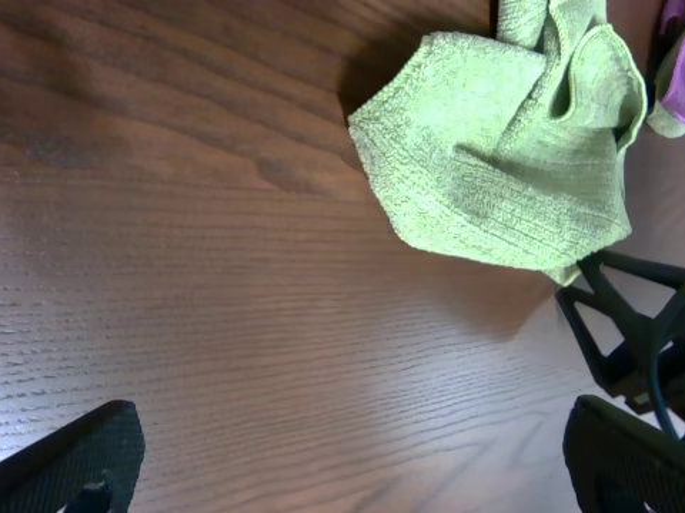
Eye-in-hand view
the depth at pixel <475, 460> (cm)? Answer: 36.0 cm
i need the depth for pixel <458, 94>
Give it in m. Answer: 0.227 m
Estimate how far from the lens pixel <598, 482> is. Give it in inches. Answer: 3.0 in
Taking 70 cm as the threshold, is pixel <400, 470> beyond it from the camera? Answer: no
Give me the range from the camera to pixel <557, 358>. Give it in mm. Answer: 407 mm
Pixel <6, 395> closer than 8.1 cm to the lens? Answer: no
